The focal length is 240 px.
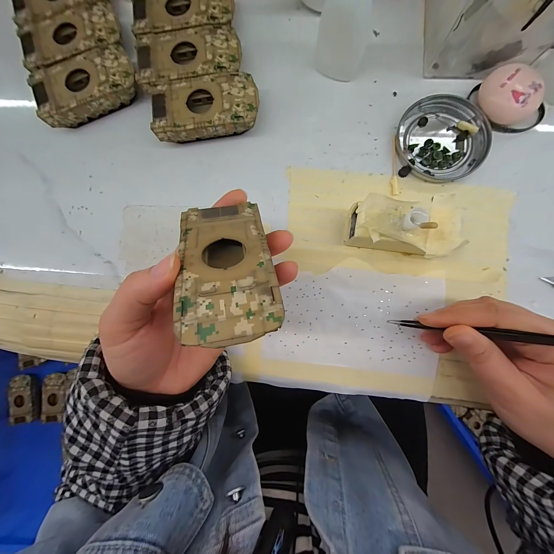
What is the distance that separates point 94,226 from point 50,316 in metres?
0.09

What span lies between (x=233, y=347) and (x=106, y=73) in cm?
28.1

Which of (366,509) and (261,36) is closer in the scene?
(366,509)

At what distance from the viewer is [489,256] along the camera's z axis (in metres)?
0.21

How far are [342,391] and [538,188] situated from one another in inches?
9.97

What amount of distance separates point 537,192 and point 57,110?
0.45 meters

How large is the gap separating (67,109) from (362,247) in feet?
1.00

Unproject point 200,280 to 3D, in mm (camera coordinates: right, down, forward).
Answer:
(-38, 2, 120)

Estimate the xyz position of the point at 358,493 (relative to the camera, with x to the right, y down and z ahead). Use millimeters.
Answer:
(72, 190, 211)

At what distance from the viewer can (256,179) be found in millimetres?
234

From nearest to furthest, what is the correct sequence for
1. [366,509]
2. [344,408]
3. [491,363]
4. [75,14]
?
[491,363]
[366,509]
[75,14]
[344,408]

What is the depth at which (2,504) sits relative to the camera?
48.2 cm

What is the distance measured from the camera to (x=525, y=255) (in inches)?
8.30

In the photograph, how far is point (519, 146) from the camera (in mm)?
220

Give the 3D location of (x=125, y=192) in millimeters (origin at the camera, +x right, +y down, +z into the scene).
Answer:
(-153, -86, 243)

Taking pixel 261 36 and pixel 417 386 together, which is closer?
pixel 417 386

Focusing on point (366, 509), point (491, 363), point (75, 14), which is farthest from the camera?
point (75, 14)

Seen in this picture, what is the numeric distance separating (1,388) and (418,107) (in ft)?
2.75

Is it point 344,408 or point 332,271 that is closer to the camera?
point 332,271

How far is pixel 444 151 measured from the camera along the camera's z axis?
0.22 metres

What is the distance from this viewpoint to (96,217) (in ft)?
0.78

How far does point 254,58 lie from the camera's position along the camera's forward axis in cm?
23.6

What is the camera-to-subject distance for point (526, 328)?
147 millimetres
